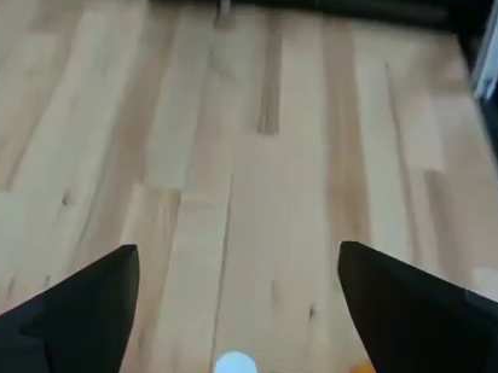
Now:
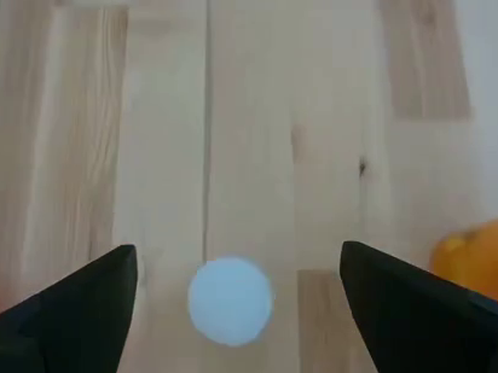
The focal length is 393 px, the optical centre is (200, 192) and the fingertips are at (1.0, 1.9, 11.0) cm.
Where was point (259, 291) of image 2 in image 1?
[252, 371]
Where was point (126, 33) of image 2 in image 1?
[178, 209]
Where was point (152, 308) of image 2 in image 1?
out of view
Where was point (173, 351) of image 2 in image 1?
out of view
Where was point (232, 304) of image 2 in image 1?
out of view
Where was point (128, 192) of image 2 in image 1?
[170, 306]
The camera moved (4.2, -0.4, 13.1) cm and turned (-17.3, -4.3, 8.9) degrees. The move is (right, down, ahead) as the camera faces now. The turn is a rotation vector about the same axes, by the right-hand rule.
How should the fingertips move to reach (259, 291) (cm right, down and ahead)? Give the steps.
Same point in image 1: (252, 371)
Lens distortion: small
With the camera's turn undone = (252, 371) rotated by (17.3, 4.3, -8.9) degrees = (294, 232)
Parallax in y = 232 - 291 = -59 px
Pixels from centre = 232 - 192 = 40 px
Depth = (focal length * move down - pixels from centre * move ahead) / parallax = (393 * (-0.4) - 40 * 13.1) / (-59) = (-157.2 - 524) / (-59) = -681.2 / (-59) = 11.5 cm
Right of the camera = (x - centre x) * depth / focal length = (259 - 200) * 11.5 / 393 = 1.7 cm
Down from the camera = (y - centre y) * depth / focal length = (291 - 192) * 11.5 / 393 = 2.9 cm
Offset = (right, down, depth) - fingertips = (1.7, 2.9, 11.5) - (1.0, 1.9, 11.0) = (0.7, 1.0, 0.5) cm
Between the fingers? maybe
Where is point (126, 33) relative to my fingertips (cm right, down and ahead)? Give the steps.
Same point in image 1: (178, 209)
Lens distortion: small
With the camera's turn undone = (178, 209) rotated by (17.3, 4.3, -8.9) degrees = (201, 90)
Parallax in x = 201 - 126 = 75 px
Pixels from centre = 201 - 200 = 1 px
Depth = (focal length * move right - pixels from centre * move ahead) / parallax = (393 * 4.2 - 1 * 13.1) / 75 = (1650.6 - 13.1) / 75 = 1637.5 / 75 = 21.8 cm
Right of the camera = (x - centre x) * depth / focal length = (126 - 200) * 21.8 / 393 = -4.1 cm
Down from the camera = (y - centre y) * depth / focal length = (33 - 192) * 21.8 / 393 = -8.8 cm
Offset = (right, down, depth) - fingertips = (-4.1, -8.8, 21.8) - (1.0, 1.9, 11.0) = (-5.1, -10.7, 10.8) cm
Between the fingers? no
